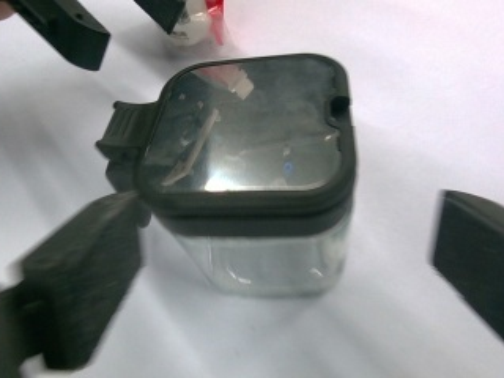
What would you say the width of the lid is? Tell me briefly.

The real width of the lid is roughly 3in.

